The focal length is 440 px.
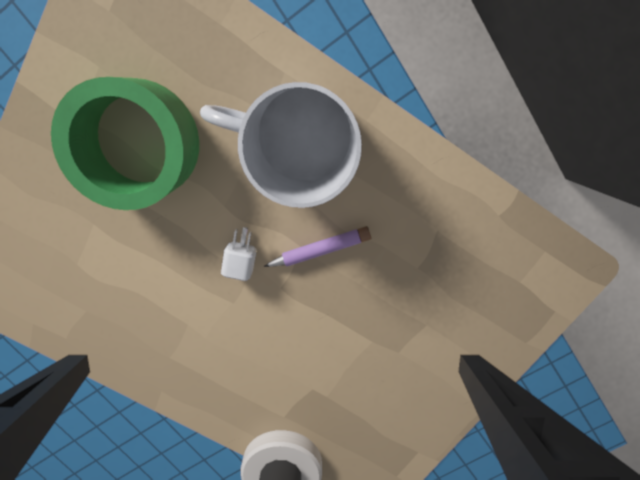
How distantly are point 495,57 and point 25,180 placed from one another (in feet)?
3.183

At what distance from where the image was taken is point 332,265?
430 mm

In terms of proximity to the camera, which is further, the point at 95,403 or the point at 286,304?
the point at 95,403

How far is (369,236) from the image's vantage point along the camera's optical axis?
0.406 meters

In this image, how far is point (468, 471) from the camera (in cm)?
51.3

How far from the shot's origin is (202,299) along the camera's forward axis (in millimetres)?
444

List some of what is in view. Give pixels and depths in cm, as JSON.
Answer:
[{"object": "marker", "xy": [322, 247], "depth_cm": 41.0}, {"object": "mug", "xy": [294, 143], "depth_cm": 38.9}, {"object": "charger", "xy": [239, 258], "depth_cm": 39.9}]

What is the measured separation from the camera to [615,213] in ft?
3.691

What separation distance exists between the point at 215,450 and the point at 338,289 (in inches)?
9.67

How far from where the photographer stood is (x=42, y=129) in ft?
1.285

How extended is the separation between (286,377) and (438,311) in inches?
6.83

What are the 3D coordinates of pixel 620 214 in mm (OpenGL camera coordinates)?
(761, 65, -1126)

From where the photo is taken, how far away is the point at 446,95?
40.88 inches

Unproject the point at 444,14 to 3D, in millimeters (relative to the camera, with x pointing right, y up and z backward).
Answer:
(275, 499, -983)

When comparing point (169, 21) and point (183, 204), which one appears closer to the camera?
point (169, 21)

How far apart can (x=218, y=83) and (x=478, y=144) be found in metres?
0.845

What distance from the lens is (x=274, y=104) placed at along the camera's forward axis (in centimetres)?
37.8
